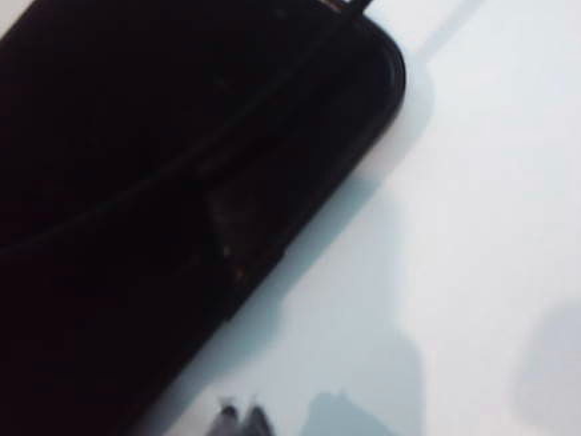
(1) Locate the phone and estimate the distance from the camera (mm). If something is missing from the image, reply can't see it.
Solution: column 116, row 207, 131 millimeters
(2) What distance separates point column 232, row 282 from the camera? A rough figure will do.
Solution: ~127 millimeters
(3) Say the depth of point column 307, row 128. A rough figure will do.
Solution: ~130 millimeters
